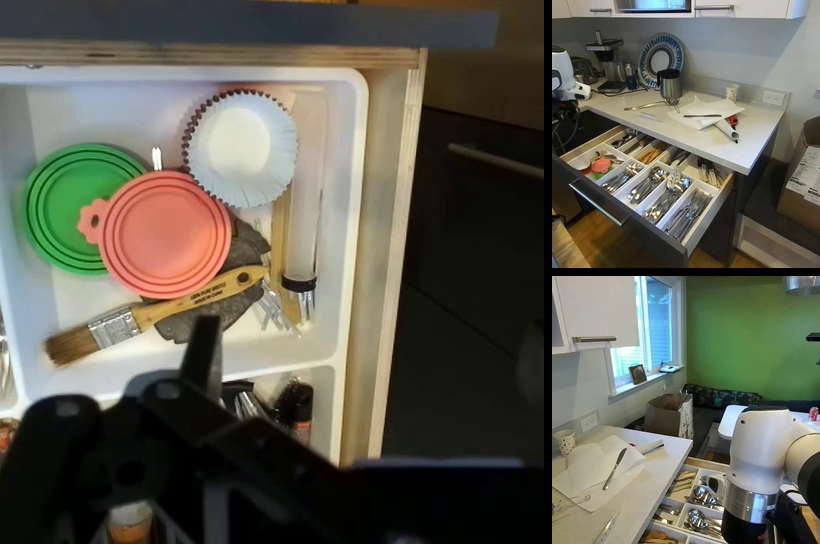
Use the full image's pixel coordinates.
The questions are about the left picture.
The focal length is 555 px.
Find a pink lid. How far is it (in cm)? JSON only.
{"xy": [164, 233], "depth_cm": 39.7}
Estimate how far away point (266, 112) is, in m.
0.371
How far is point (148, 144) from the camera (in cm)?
38.9
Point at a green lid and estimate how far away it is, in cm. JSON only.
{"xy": [73, 207], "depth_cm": 38.2}
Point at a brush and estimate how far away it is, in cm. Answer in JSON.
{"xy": [156, 311], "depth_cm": 41.0}
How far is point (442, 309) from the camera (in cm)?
83.9
